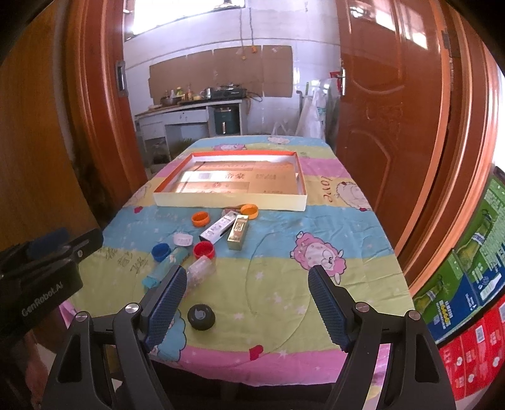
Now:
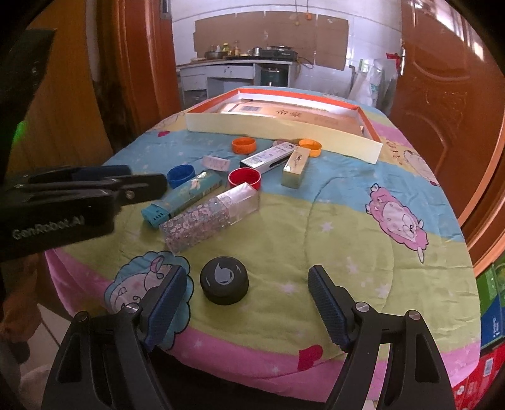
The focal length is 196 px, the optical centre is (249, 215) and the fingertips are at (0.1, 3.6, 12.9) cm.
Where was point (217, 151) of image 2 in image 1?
[182, 226]
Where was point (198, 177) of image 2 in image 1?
[173, 252]
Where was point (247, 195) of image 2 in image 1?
[206, 263]
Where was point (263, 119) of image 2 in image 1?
[212, 194]
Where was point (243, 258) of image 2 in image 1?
[210, 303]
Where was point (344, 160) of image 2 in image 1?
[277, 215]
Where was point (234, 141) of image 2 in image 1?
[193, 218]
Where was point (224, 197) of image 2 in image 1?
[192, 267]
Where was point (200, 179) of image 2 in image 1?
[175, 255]
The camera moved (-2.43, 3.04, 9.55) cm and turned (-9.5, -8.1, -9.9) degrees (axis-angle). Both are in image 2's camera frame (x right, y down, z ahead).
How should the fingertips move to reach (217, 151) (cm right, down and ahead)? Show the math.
In image 1: (182, 226)
Lens distortion: too large to triangulate
Depth ~ 23.8 cm
Right of the camera ~ -4.0 cm
Down from the camera ~ -8.2 cm
From the fingertips = (right, down, depth) - fingertips = (-4.0, -8.2, 23.8) - (0.1, 3.6, 12.9) = (-4.1, -11.8, 10.9) cm
Between the fingers? no
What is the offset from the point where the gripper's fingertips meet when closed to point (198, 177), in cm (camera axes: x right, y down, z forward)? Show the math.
In image 1: (173, 252)
Lens distortion: too large to triangulate
Depth ~ 18.3 cm
Right of the camera ~ -4.9 cm
Down from the camera ~ -3.8 cm
From the fingertips = (right, down, depth) - fingertips = (-4.9, -3.8, 18.3) - (0.1, 3.6, 12.9) = (-5.0, -7.4, 5.4) cm
Between the fingers? no
